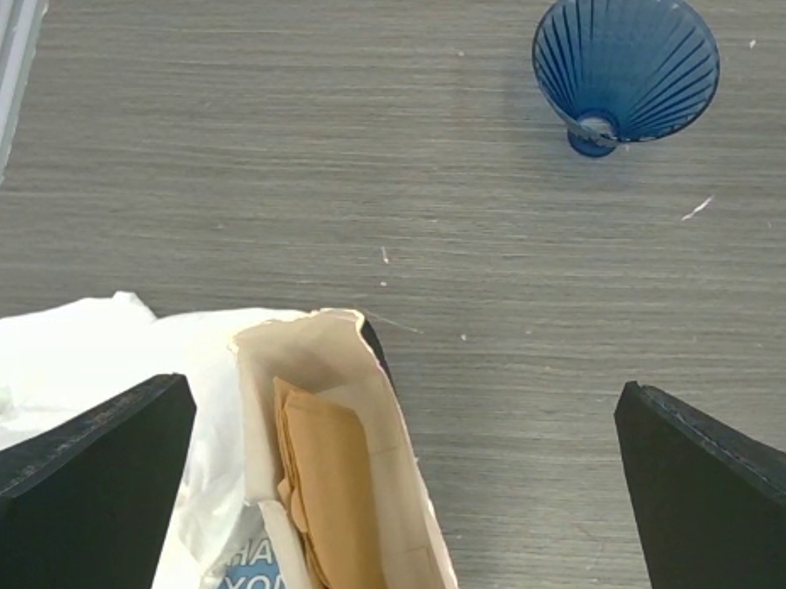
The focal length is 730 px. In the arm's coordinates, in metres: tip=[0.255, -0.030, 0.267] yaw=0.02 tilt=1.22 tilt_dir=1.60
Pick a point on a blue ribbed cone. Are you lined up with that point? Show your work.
Blue ribbed cone: at (624, 44)
Spot straight below the gripper: (411, 475)
Offset right in the picture ≈ 0.115 m
Offset up in the picture ≈ 0.238 m
Picture right, in the arm's axes = (cos(yaw), sin(yaw)) = (cos(0.02), sin(0.02)) = (1.000, 0.020)
Picture up, in the arm's axes = (-sin(yaw), cos(yaw)) = (-0.020, 1.000)
Move = offset right * picture right + offset up * picture up = 0.115 * (1.000, 0.020) + 0.238 * (-0.020, 1.000) = (0.110, 0.240) m
Goal = tip + move = (0.255, -0.030) + (0.110, 0.240) = (0.365, 0.210) m
Distance to move = sqrt(0.110^2 + 0.240^2) = 0.264 m
Lined up (within 0.02 m)? 0.264 >= 0.02, so no
